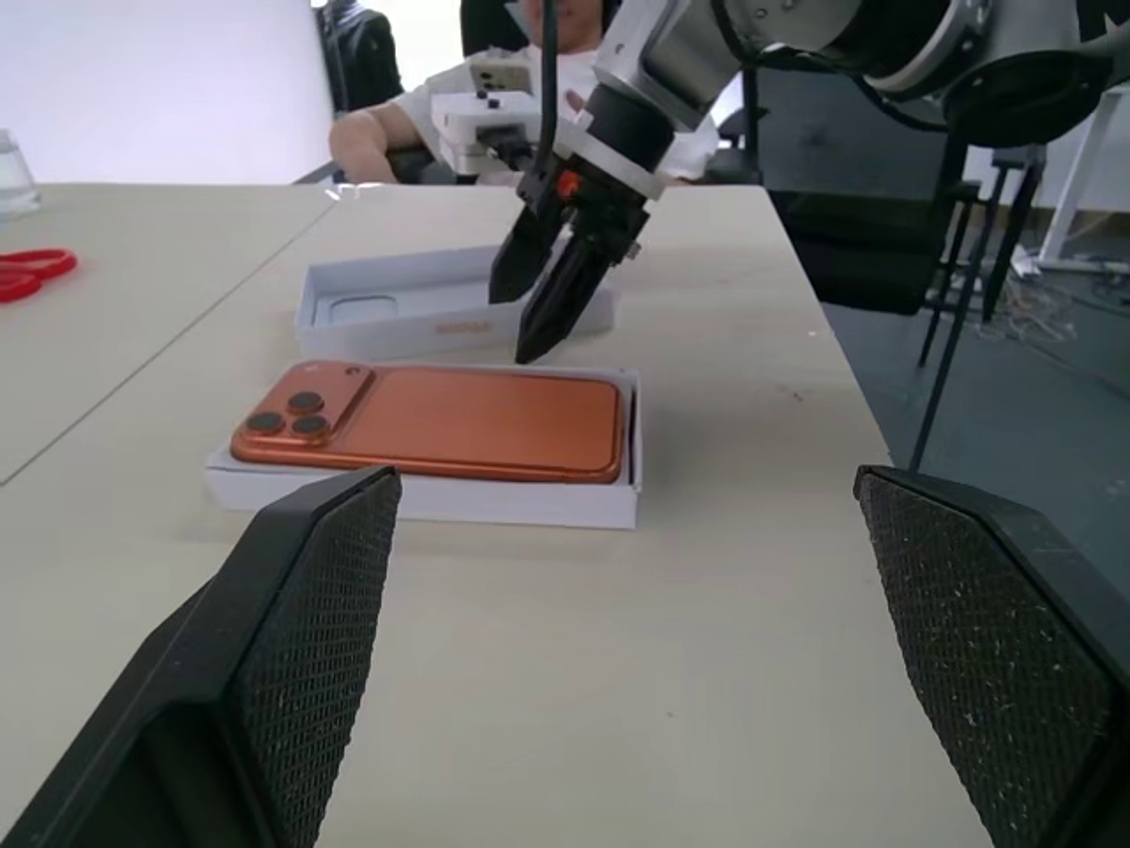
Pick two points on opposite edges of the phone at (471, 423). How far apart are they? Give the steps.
Physical size ≈ 15.3 cm
Opposite edges: (255, 409), (623, 434)
Size in pixels = √((623 − 255)² + (434 − 409)²) = 369 px
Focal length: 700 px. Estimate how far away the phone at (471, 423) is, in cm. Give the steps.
Depth = focal length × physical size ÷ size in pixels = 700 × 15.3 ÷ 369 = 29.0 cm
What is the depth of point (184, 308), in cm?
45.0
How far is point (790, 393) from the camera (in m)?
0.349
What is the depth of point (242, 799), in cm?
6.1
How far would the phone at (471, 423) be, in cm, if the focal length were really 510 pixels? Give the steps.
Depth = focal length × physical size ÷ size in pixels = 510 × 15.3 ÷ 369 = 21.1 cm
